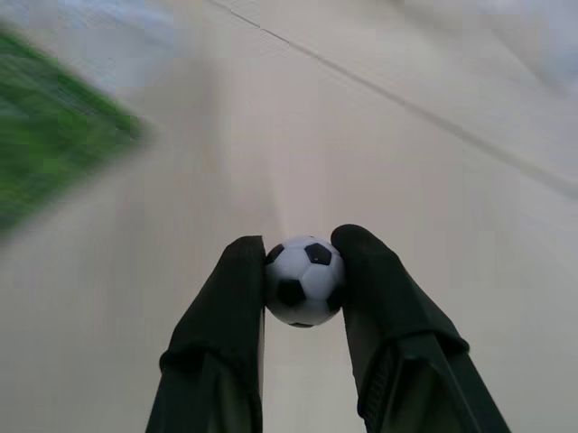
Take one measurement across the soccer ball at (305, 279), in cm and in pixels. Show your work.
Actual size: about 2.1 cm
Edge pixels: (304, 236), (307, 327)
Apparent size = sqrt((307 - 304)^2 + (327 - 236)^2) = 91 px
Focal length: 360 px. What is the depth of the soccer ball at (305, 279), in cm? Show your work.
Distance = focal length * actual size / apparent size = 360 * 2.1 / 91 = 8.3 cm
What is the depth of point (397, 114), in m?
0.260
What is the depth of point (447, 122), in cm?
26.4
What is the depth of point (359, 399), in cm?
7.0
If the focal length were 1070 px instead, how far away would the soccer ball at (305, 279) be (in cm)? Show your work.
Distance = focal length * actual size / apparent size = 1070 * 2.1 / 91 = 24.7 cm
